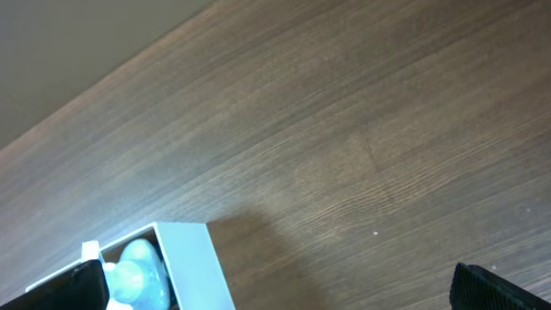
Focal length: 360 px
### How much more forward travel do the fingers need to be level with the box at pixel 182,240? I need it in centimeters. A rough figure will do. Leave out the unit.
24

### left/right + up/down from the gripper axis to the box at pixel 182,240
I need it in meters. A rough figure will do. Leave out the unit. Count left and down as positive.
[0.12, 0.19]

